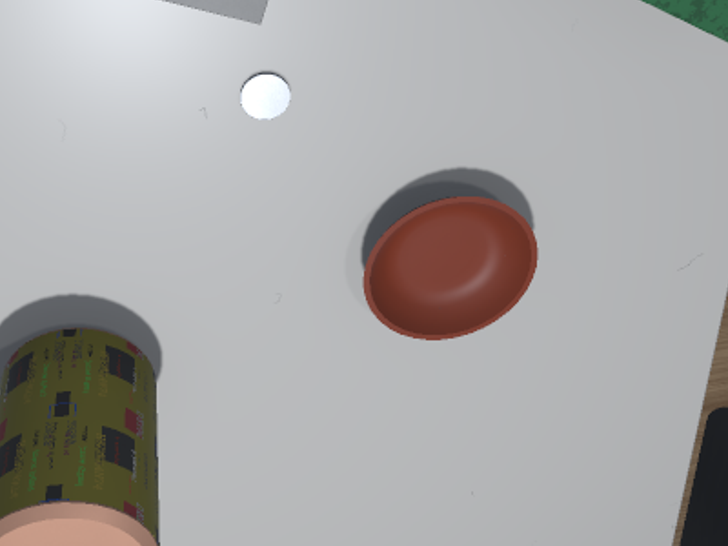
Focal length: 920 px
At what distance from the camera does the coin located at (264, 95) appear?

37.1 centimeters

What's the distance to the bowl located at (450, 268) from the camera position?

44.3 centimeters

How far is the can located at (70, 479) from where the picture was taken?

35.0 centimeters

camera to the spot at (310, 401) longer than camera to the spot at (51, 333)? Answer yes or no.

yes

How much is the distance from the coin located at (264, 95) to the can located at (70, 479)?

17.0 centimeters

is the spot at (73, 503) closer than 10 centimeters to the camera
Answer yes or no.

no

What's the depth to the spot at (519, 377)?

50.3 centimeters

Could you estimate how far the spot at (539, 288) is from the camera?

46.7 centimeters

